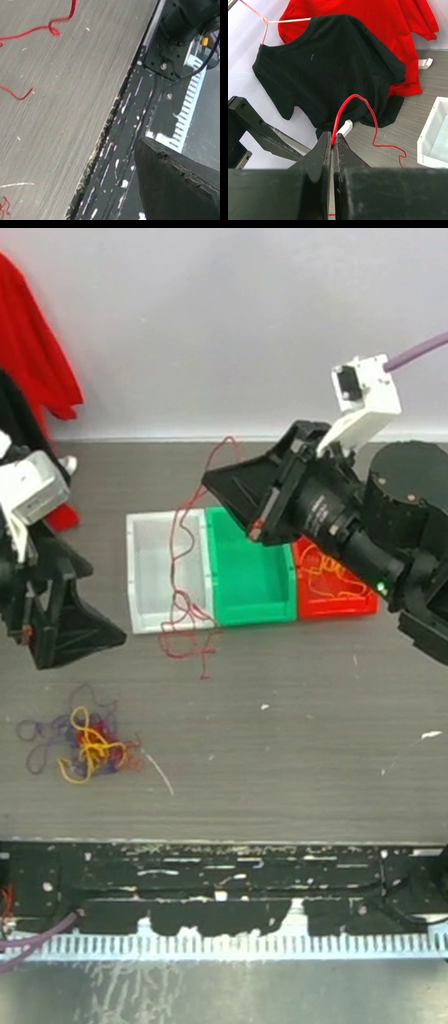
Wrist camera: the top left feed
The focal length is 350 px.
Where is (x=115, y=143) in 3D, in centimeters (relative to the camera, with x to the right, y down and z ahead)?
(0.6, 5.4, 58.1)

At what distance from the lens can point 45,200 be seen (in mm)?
511

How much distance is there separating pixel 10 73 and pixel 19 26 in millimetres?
90

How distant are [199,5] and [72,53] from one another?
0.210m

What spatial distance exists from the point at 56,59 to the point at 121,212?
0.266m

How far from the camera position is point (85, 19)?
622 mm

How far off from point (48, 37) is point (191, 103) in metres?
0.280

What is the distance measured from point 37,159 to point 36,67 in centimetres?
15.1

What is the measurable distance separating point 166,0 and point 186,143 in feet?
0.879

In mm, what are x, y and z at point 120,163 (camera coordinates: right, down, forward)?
(14, 86, 573)

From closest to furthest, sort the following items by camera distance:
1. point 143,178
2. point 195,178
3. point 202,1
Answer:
point 195,178 → point 143,178 → point 202,1

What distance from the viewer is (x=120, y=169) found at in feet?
1.874

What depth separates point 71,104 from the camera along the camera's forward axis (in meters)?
0.568

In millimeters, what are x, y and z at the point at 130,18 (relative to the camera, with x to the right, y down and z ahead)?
(35, -170, 659)

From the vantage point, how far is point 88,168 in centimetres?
56.8

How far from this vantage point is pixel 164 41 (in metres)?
0.660

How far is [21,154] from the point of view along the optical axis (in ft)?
1.685

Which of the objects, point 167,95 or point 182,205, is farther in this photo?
point 167,95

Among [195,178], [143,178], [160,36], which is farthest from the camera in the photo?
[160,36]

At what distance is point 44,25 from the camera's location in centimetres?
58.6

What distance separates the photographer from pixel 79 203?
0.538 metres

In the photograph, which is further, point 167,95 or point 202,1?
point 167,95

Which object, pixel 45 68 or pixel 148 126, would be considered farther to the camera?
pixel 148 126
